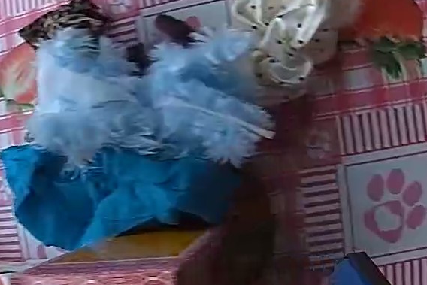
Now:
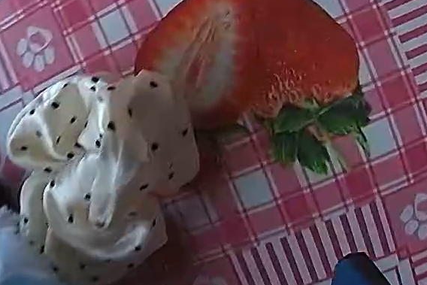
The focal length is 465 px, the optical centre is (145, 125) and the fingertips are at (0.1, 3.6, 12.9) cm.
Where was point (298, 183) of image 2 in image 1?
[382, 81]
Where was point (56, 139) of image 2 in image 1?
[263, 12]
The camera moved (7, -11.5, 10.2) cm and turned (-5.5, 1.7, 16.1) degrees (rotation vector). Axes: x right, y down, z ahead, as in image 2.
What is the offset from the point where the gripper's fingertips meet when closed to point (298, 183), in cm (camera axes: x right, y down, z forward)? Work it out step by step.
Match in image 1: (382, 81)
Lens distortion: too large to triangulate
Depth ~ 16.6 cm
Right of the camera ~ 5.7 cm
Down from the camera ~ 2.2 cm
From the fingertips = (right, down, depth) - fingertips = (5.7, 2.2, 16.6) - (0.1, 3.6, 12.9) = (5.6, -1.4, 3.7) cm
Between the fingers? no
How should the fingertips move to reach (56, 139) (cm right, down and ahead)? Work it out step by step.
Match in image 1: (263, 12)
Lens distortion: small
Corrected for the turn = (263, 12) rotated by (5.5, -1.7, -16.1) degrees = (209, -63)
Shift in y = -63 - 139 = -202 px
Pixels from centre = -63 - 125 = -188 px
Depth = (focal length * move down - pixels from centre * move ahead) / shift = (465 * (-11.5) - (-188) * 10.2) / (-202) = (-5347.5 - (-1917.6)) / (-202) = -3429.9 / (-202) = 17.0 cm
Right of the camera = (x - centre x) * depth / focal length = (56 - 145) * 17.0 / 465 = -3.3 cm
Down from the camera = (y - centre y) * depth / focal length = (139 - 125) * 17.0 / 465 = 0.5 cm
From the fingertips = (right, down, depth) - fingertips = (-3.3, 0.5, 17.0) - (0.1, 3.6, 12.9) = (-3.4, -3.1, 4.1) cm
Between the fingers? no
